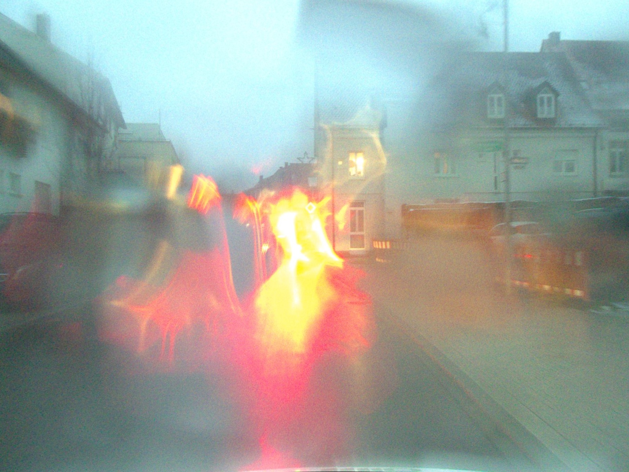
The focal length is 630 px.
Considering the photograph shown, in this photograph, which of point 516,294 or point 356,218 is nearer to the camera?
point 516,294

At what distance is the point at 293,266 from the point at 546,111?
66.3 feet

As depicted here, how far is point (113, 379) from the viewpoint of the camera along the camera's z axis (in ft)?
21.9

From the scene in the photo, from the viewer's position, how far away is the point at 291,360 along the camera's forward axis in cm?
742

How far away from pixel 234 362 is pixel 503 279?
964 centimetres

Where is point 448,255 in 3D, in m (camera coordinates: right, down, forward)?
(4.01, 0.56, 18.83)

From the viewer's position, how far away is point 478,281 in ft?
54.4

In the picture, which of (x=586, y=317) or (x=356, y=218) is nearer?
(x=586, y=317)

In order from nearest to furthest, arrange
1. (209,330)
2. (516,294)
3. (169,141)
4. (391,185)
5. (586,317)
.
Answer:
(209,330), (586,317), (516,294), (391,185), (169,141)

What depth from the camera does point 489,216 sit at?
2852 centimetres

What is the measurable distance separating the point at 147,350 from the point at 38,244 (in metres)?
5.95

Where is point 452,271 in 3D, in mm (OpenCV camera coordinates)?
(4063, 986, 18499)

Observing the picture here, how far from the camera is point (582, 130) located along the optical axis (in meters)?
35.2

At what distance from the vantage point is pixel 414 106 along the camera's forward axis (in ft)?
114

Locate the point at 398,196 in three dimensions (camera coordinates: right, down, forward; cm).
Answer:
(462, -208, 3453)

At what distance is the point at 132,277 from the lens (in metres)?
22.3

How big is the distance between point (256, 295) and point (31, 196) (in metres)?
10.2

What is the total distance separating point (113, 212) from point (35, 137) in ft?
37.2

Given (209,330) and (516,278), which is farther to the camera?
(516,278)

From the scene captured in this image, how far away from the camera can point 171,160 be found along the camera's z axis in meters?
73.7

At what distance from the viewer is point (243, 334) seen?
9293mm

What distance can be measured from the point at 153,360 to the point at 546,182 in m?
31.8

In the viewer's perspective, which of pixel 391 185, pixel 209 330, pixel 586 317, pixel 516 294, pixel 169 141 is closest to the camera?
pixel 209 330
